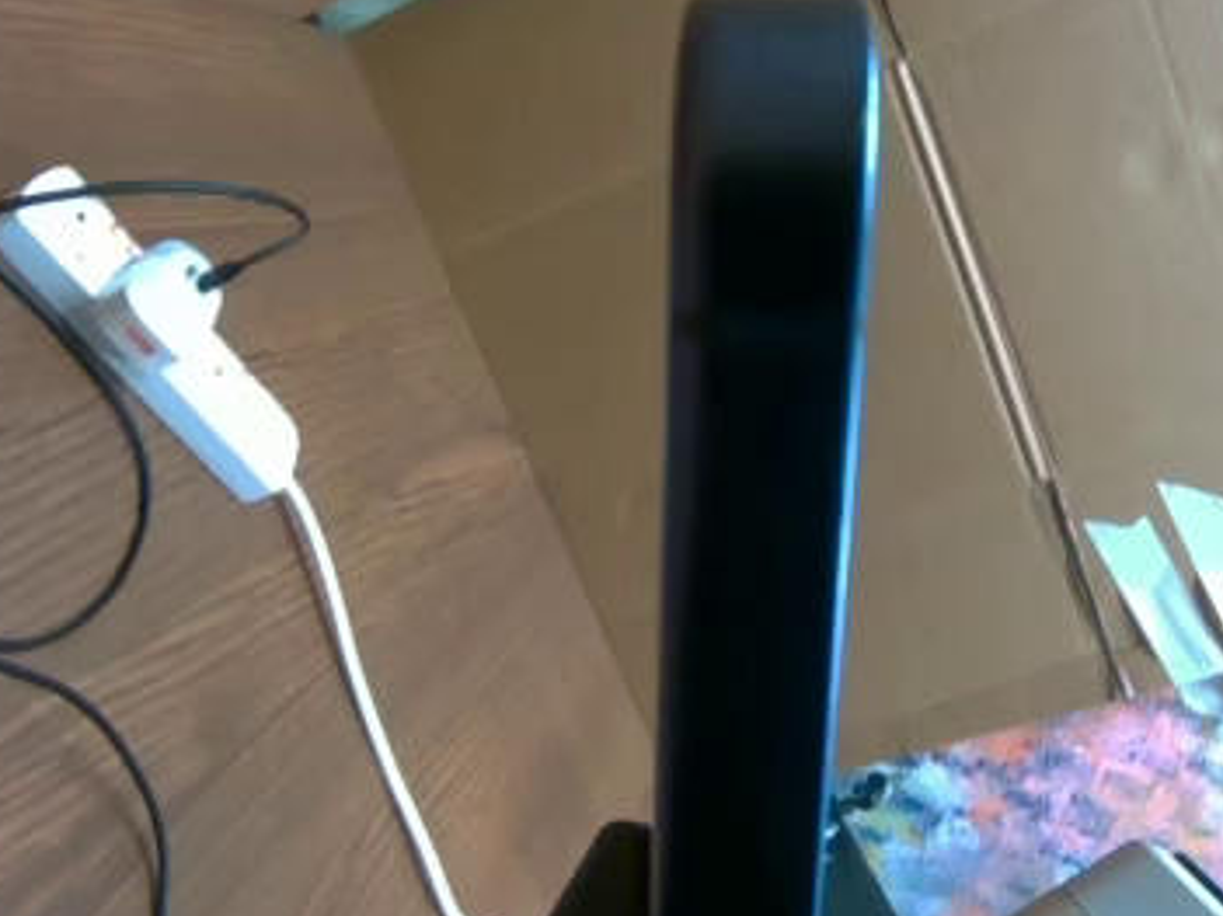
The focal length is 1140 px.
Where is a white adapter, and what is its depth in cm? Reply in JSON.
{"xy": [127, 297], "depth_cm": 55.5}
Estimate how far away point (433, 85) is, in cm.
101.4
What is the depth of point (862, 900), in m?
0.078
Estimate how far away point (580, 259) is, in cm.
102.4
